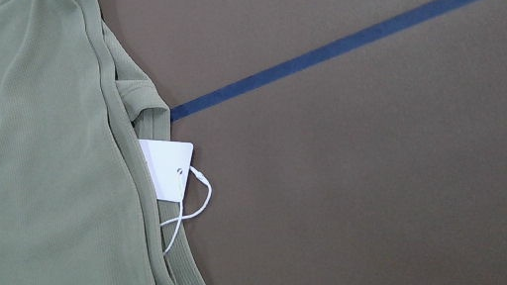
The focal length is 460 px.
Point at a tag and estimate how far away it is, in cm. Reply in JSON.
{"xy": [166, 155], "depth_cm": 31.0}
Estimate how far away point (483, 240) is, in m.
0.218
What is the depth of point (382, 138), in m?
0.252
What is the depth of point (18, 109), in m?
0.389
